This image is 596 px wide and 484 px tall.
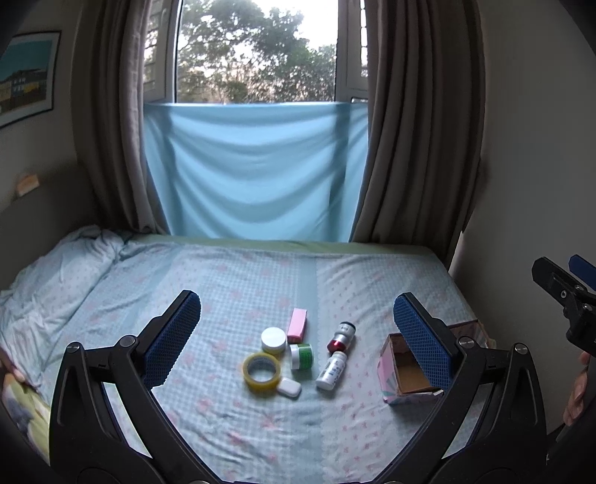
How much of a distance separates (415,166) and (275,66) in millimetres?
806

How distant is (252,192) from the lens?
1.18 metres

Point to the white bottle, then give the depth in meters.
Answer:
(332,371), 0.483 meters

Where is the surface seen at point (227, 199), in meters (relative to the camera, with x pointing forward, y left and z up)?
(1.198, 0.377, 0.162)

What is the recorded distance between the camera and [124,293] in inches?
26.83

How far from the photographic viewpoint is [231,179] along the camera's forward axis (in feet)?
3.76

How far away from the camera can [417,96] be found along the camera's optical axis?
73.8cm

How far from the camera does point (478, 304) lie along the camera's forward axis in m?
0.77

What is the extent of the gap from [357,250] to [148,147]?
1.22 metres

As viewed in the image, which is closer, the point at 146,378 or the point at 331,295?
the point at 146,378

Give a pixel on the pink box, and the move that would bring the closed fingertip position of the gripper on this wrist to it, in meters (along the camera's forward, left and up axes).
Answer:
(297, 325), offset (0.486, 0.001, -0.237)

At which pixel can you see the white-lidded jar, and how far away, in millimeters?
[274, 340], 567 millimeters

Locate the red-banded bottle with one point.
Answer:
(341,337)

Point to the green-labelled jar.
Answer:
(301, 356)

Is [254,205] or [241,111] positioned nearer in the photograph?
[241,111]

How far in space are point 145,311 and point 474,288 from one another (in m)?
1.36

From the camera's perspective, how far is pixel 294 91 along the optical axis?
966 mm

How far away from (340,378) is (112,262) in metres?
1.02

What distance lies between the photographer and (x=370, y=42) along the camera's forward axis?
68.8cm

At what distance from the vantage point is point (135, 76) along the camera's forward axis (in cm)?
66.3

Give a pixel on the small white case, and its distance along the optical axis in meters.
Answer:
[289, 388], 0.462 meters

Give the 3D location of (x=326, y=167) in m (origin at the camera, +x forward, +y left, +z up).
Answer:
(1.107, -0.143, 0.309)

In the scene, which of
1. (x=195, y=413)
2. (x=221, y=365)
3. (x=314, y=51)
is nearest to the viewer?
(x=195, y=413)
